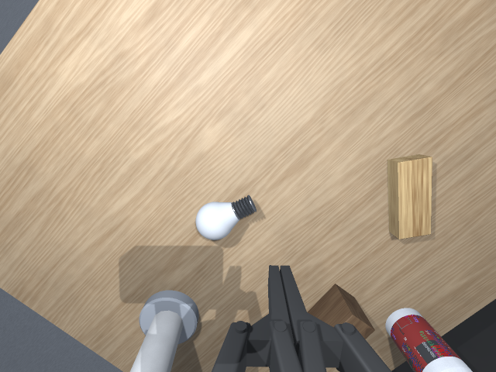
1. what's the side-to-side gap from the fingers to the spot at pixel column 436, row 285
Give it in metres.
0.288 metres to the right
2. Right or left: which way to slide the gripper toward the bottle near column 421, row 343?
right
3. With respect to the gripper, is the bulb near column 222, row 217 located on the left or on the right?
left
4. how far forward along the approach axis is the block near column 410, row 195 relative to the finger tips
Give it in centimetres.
19.7 centimetres
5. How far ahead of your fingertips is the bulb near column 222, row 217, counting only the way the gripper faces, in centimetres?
17.6 centimetres
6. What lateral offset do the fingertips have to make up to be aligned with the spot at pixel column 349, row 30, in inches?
4.3 inches to the right
